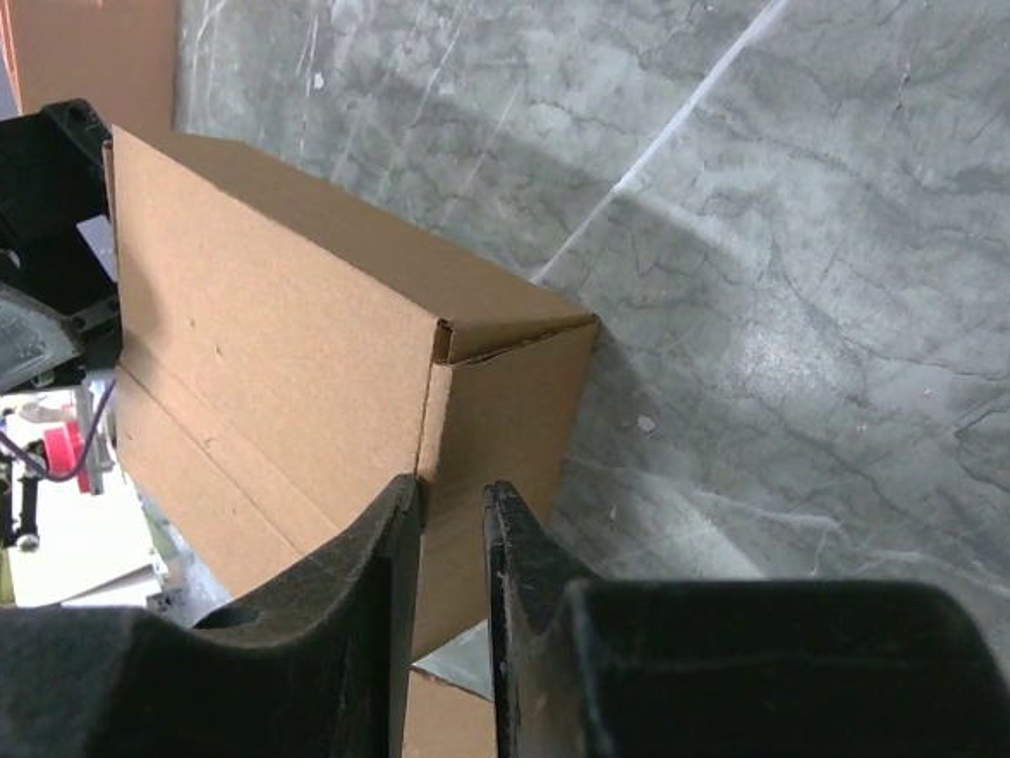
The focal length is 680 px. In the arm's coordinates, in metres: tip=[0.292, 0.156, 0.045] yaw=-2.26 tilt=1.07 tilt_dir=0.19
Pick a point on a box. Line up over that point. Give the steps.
Box: pixel (105, 52)
Spot straight below the gripper: (469, 483)
Offset right in the image ≈ -0.393 m
Offset up in the image ≈ 0.149 m
Image right, in the arm's axes = (cos(yaw), sin(yaw)) = (cos(-2.26), sin(-2.26)) = (-0.636, -0.772)
Image up, in the arm's axes = (-sin(yaw), cos(yaw)) = (0.772, -0.636)
Move = offset right × image right + offset up × image up = -0.393 × (-0.636, -0.772) + 0.149 × (0.772, -0.636) = (0.365, 0.209) m
New position = tip + move = (0.292, 0.156) + (0.365, 0.209) = (0.657, 0.365) m
Distance to move = √(0.365² + 0.209²) = 0.421 m
Lined up before moving (within 0.02 m)? 0.421 ≥ 0.02, so no
